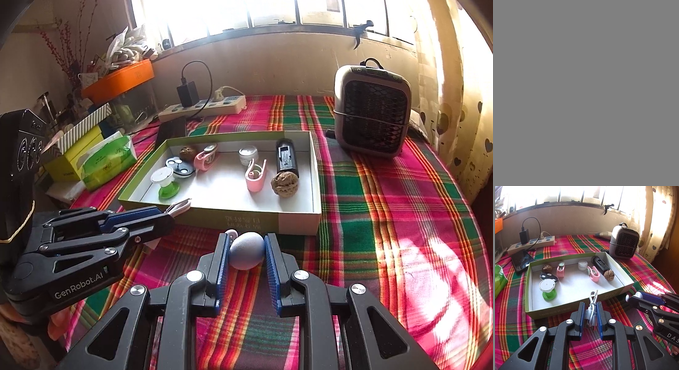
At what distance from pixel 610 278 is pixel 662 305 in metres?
0.144

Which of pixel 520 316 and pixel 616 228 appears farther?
pixel 616 228

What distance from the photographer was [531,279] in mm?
197

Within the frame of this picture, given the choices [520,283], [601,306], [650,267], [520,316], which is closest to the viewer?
[601,306]

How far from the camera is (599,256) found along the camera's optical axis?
0.288 metres

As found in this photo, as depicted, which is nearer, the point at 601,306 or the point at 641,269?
the point at 601,306

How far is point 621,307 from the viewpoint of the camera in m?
0.179

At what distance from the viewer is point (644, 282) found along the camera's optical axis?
0.254m

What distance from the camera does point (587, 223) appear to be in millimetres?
494

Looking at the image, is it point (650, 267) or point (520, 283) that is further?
point (650, 267)

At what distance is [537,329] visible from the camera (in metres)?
0.123

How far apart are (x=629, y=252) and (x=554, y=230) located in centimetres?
43.7

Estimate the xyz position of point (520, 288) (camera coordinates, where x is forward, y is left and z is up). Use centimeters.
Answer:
(17.8, 17.5, -2.5)

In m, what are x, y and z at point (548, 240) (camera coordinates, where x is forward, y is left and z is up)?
(0.340, 0.176, 0.170)

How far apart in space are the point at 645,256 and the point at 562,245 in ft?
2.857

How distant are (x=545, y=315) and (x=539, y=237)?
361 mm

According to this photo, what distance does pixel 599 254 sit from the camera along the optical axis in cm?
27.9

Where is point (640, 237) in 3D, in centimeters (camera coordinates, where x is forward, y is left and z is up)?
(41.2, -31.9, 24.8)

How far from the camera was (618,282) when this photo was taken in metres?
0.235

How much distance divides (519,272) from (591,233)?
0.508 metres

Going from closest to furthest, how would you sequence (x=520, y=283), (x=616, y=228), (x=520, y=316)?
(x=520, y=316), (x=520, y=283), (x=616, y=228)

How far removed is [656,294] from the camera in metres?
0.221

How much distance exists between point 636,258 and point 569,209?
47.3 cm
